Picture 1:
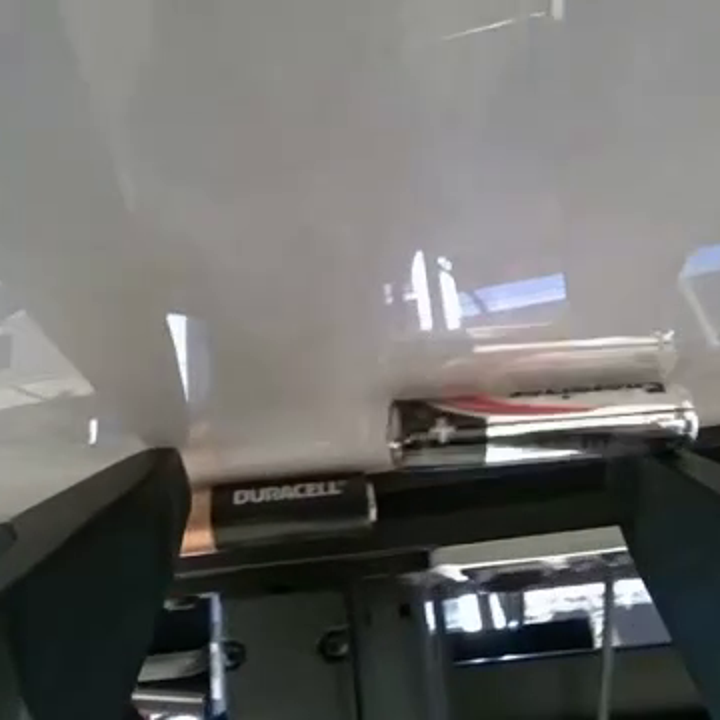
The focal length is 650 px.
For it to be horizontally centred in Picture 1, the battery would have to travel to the left.
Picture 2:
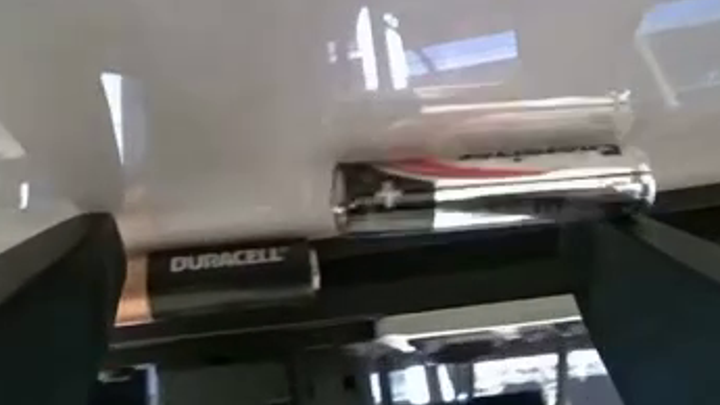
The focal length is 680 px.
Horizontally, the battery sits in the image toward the right.
